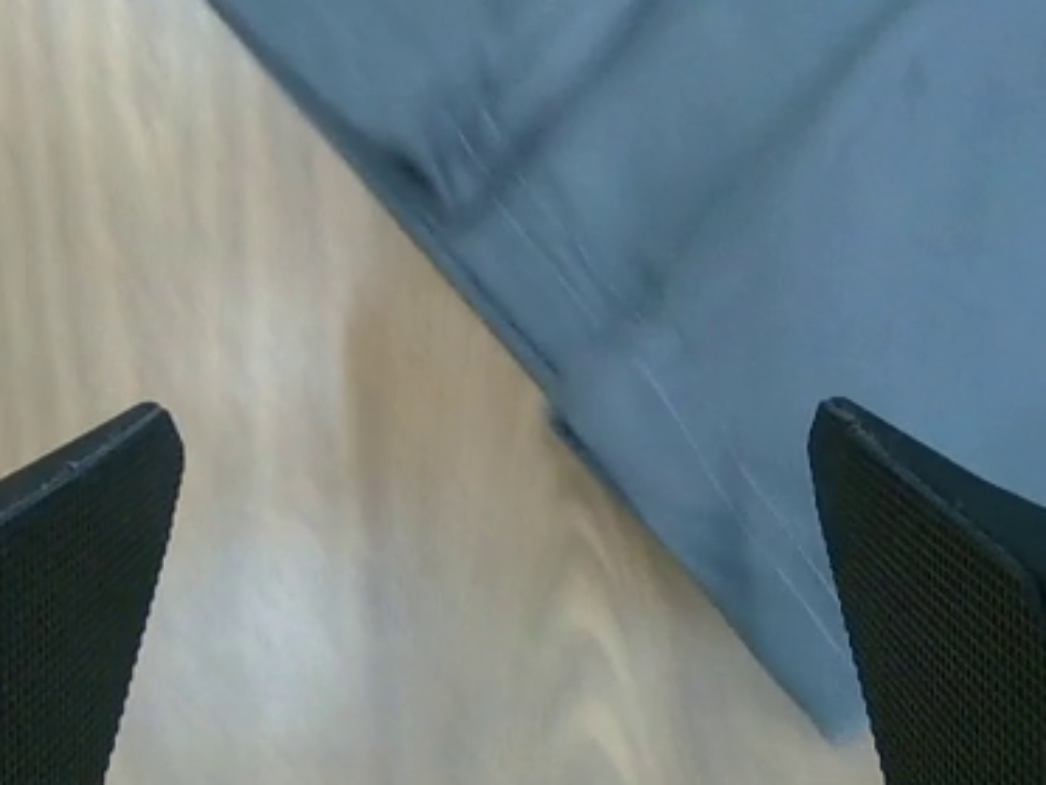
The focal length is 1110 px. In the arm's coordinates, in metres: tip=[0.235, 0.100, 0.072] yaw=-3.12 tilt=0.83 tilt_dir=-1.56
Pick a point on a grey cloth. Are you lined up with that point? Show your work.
Grey cloth: at (875, 1)
Going straight down, the gripper lands at: (494, 370)
Gap right in the picture ≈ 0.073 m
Gap up in the picture ≈ 0.069 m
Picture right, in the arm's axes = (cos(yaw), sin(yaw)) = (cos(-3.12), sin(-3.12)) = (-1.000, -0.022)
Picture up, in the arm's axes = (-sin(yaw), cos(yaw)) = (0.022, -1.000)
Move = gap right * picture right + gap up * picture up = 0.073 * (-1.000, -0.022) + 0.069 * (0.022, -1.000) = (-0.071, -0.071) m
Target = tip + move = (0.235, 0.100) + (-0.071, -0.071) = (0.164, 0.029) m
Distance to move = sqrt((-0.071)^2 + (-0.071)^2) = 0.100 m
Lined up (within 0.02 m)? 0.100 >= 0.02, so no
